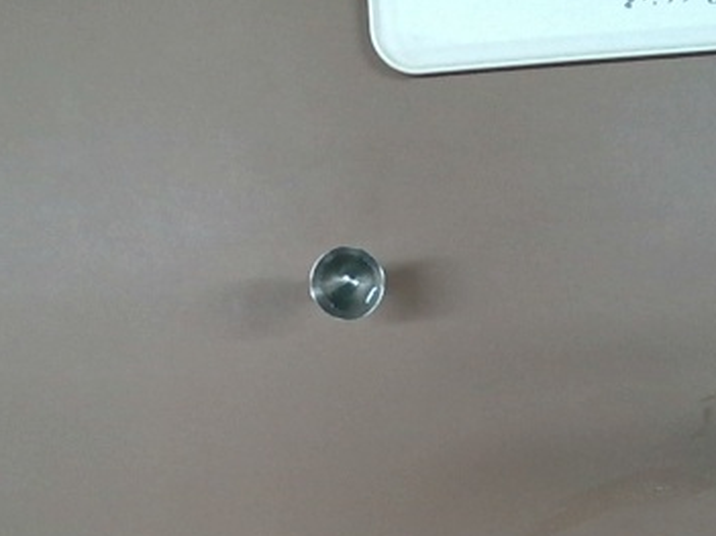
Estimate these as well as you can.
Question: Does the metal cup stretch wider than 10 centimetres? True or false?
Answer: false

